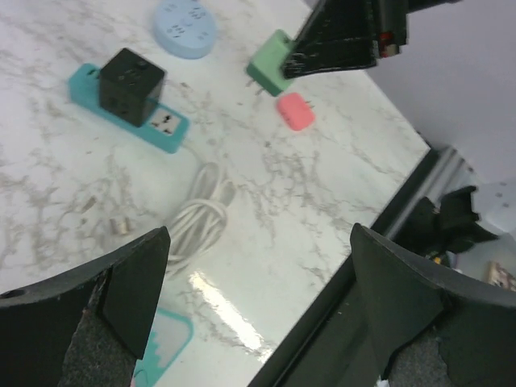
Which would a tape measure from the camera show a bigger reading for, the green plug adapter at pixel [264, 70] or the pink adapter at pixel [296, 112]?
the pink adapter

A gripper heading camera-left to come level with the pink adapter at pixel [296, 112] halts here. Which error is this, stopped short or overshot?
overshot

